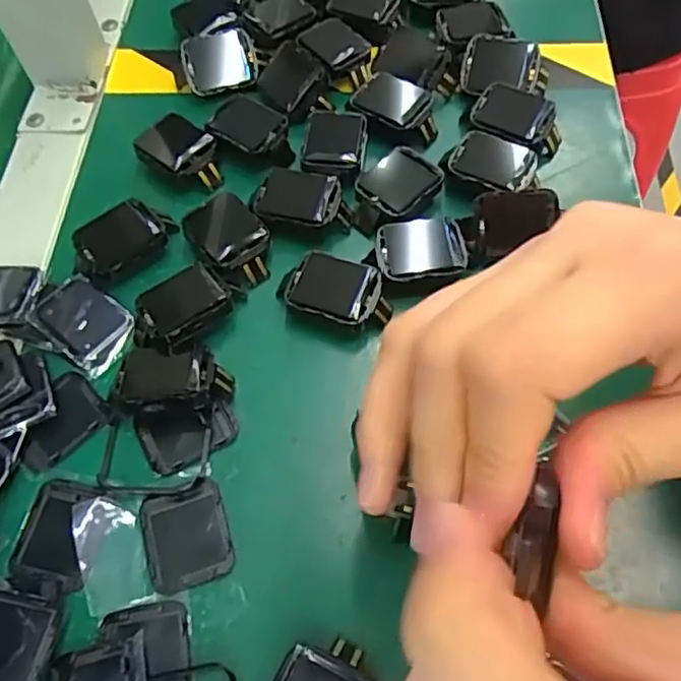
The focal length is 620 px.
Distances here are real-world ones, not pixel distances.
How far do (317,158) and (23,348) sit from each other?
6.65 inches

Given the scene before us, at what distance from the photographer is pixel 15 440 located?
0.854ft

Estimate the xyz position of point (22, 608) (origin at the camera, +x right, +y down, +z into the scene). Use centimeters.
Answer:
(-11.8, 9.9, 22.9)

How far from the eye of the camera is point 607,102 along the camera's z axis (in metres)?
0.357

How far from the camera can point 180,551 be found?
0.247 m

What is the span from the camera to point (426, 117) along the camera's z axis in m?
0.335

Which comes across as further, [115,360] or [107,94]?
[107,94]

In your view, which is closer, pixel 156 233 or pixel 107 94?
pixel 156 233

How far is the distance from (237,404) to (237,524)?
5.3 centimetres

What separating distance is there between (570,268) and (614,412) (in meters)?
0.035

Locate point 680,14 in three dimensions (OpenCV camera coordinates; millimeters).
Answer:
(393, -377, 716)

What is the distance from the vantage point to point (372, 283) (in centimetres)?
28.6

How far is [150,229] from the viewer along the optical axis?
0.984 feet

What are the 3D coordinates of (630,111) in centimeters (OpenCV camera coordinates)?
(39.4, -31.1, 84.0)

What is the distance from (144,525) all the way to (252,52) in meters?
0.269

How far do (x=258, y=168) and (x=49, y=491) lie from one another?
19.0 cm

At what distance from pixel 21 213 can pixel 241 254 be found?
0.125 meters

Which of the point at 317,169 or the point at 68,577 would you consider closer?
the point at 68,577

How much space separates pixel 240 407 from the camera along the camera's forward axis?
0.274m

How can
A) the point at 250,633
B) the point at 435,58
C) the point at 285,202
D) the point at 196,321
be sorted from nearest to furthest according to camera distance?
1. the point at 250,633
2. the point at 196,321
3. the point at 285,202
4. the point at 435,58

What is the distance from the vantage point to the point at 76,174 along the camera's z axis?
33.8cm

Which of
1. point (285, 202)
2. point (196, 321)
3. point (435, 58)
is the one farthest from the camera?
point (435, 58)

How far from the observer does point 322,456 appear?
0.874 ft
